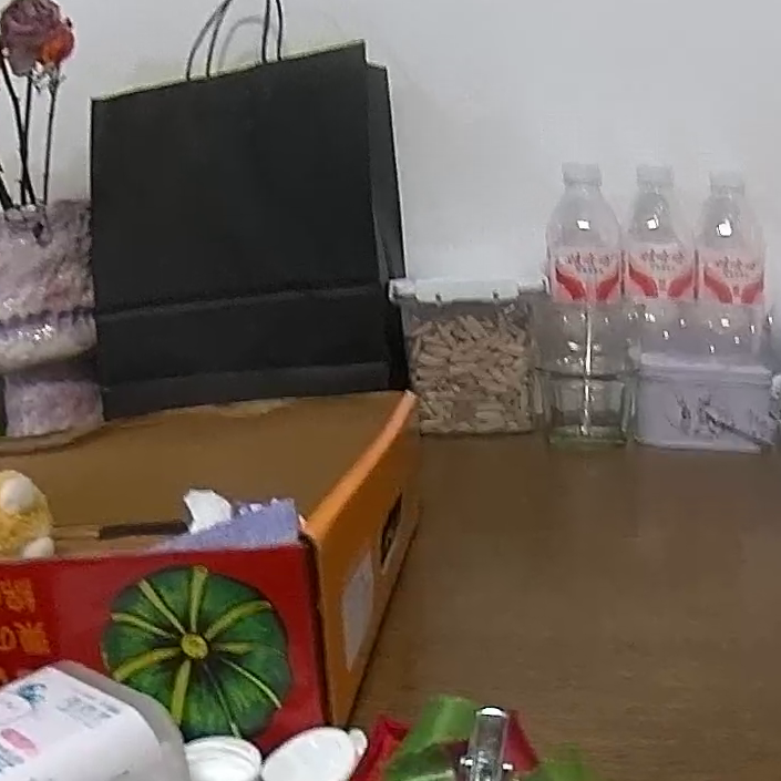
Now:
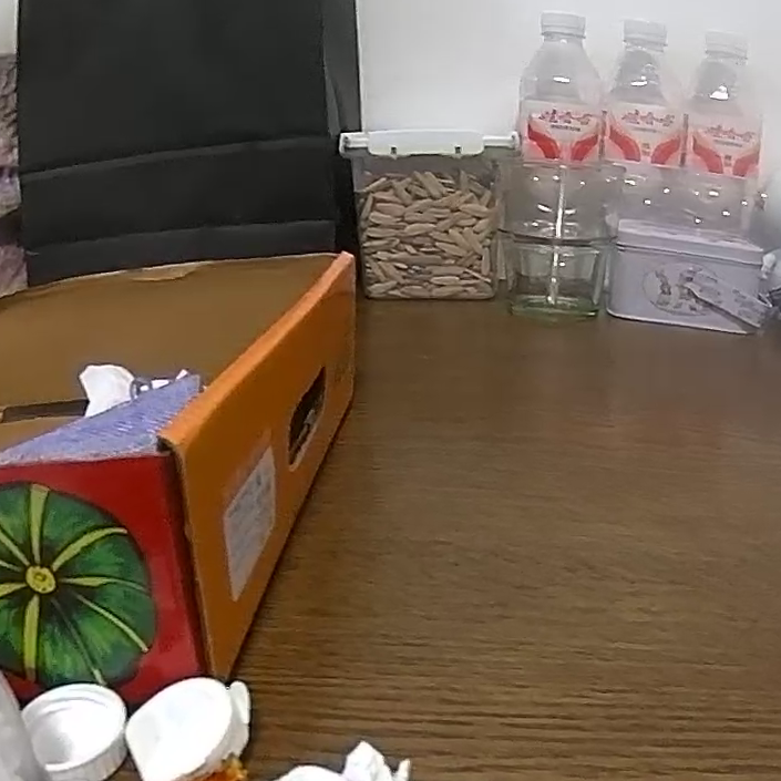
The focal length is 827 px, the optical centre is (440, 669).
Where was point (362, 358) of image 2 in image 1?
[421, 487]
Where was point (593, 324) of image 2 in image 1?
[622, 450]
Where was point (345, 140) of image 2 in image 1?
[394, 287]
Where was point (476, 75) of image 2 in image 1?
[507, 223]
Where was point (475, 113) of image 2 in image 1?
[509, 261]
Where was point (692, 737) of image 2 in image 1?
[722, 767]
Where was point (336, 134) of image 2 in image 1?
[385, 282]
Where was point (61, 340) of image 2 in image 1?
[153, 467]
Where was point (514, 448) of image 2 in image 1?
[562, 558]
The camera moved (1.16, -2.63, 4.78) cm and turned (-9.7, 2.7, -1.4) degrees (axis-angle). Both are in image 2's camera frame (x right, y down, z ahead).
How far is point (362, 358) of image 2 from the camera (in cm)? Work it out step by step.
Same point in image 1: (421, 487)
Lens distortion: too large to triangulate
Estimated depth ≈ 43.3 cm
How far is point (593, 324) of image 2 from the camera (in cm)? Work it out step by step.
Same point in image 1: (622, 450)
Lens distortion: too large to triangulate
Estimated depth ≈ 50.1 cm
